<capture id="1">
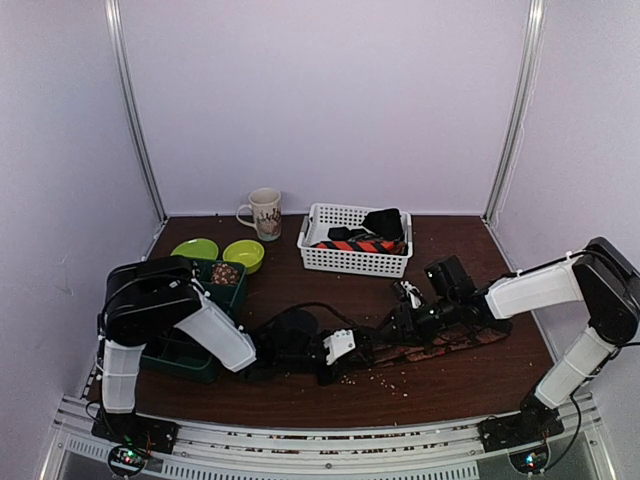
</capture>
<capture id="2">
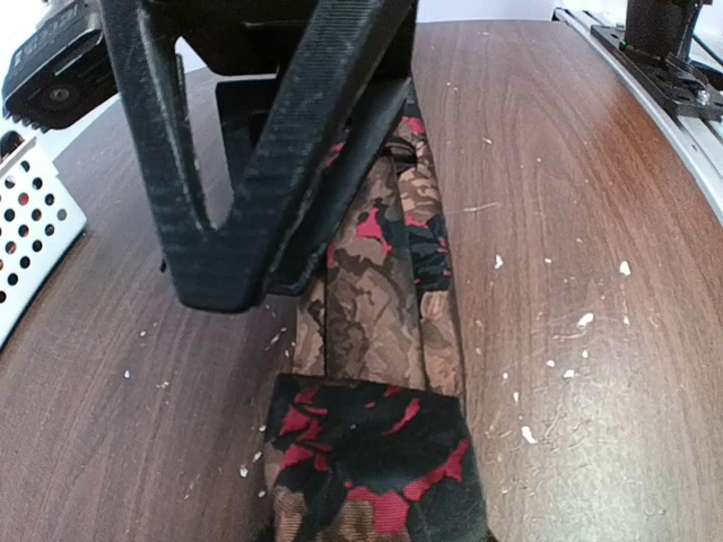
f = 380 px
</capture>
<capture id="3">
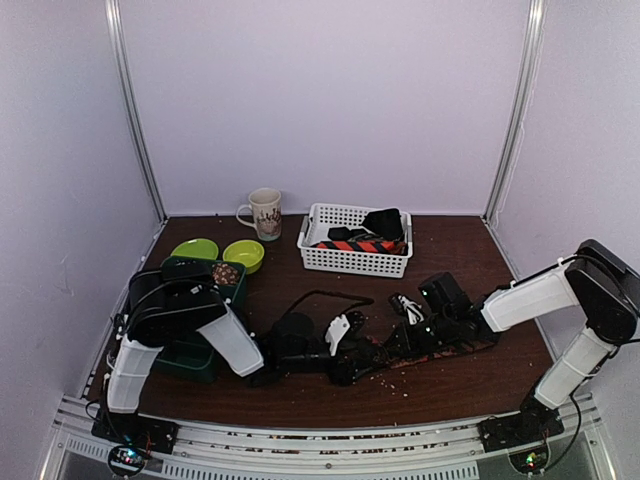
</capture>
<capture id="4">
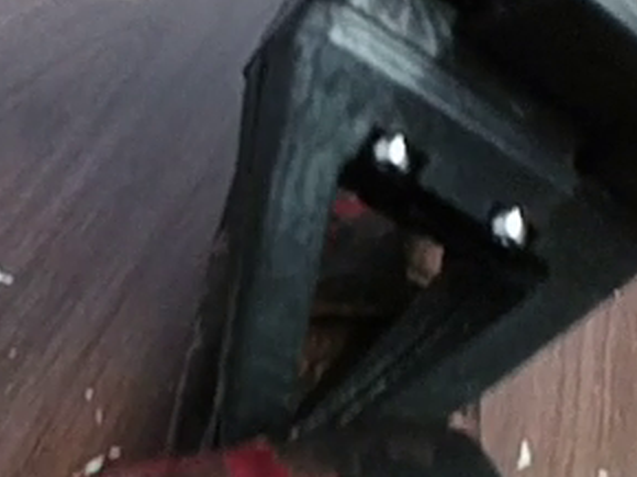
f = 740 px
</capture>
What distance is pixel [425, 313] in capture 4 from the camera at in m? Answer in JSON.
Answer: {"answer_m": 0.13}
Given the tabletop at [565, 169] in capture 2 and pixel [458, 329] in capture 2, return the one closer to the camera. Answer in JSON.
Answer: {"answer": "pixel [458, 329] in capture 2"}
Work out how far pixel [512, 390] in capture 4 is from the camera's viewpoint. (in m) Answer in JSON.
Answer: {"answer_m": 0.17}
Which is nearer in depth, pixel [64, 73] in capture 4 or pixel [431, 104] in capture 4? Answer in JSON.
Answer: {"answer": "pixel [431, 104] in capture 4"}
